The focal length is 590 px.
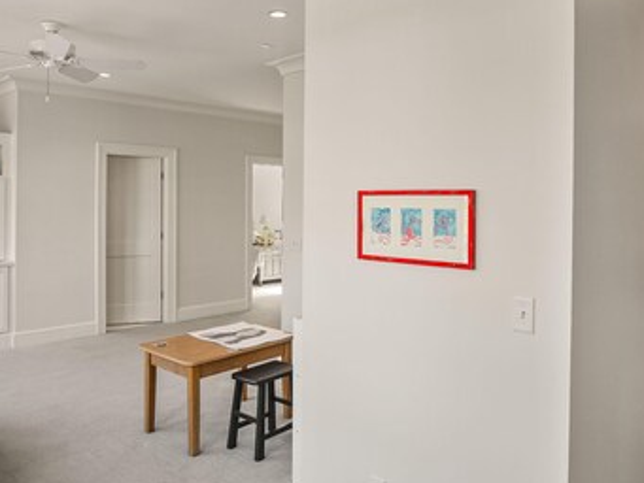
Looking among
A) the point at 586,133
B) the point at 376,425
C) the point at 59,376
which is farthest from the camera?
the point at 59,376

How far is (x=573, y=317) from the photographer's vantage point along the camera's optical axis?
5.96 feet

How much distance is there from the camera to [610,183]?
2092mm

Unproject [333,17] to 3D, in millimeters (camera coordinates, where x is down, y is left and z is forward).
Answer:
(-968, -52, 2513)

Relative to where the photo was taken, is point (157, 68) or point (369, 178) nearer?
point (369, 178)

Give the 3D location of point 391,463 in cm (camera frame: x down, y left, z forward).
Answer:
(87, -28, 233)

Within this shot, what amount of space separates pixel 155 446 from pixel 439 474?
6.85 ft

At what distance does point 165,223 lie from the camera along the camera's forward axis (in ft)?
23.6

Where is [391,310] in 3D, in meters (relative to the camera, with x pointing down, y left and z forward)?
(0.27, -0.28, 2.32)

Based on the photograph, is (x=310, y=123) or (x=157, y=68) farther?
(x=157, y=68)

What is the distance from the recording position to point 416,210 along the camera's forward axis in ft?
7.27

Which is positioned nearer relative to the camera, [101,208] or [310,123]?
[310,123]

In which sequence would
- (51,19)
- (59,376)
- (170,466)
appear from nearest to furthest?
(170,466), (51,19), (59,376)

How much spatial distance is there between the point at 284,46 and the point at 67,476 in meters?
3.34

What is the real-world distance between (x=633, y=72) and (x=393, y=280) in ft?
4.14

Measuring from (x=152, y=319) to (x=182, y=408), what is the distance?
10.5ft

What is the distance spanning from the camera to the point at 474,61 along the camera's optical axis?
6.60 ft

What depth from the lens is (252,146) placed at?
803 cm

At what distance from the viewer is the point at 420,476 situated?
2235 mm

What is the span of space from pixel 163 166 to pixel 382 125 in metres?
5.32

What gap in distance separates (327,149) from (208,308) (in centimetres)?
546

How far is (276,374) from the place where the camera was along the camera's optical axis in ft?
11.7

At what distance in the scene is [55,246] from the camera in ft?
20.9
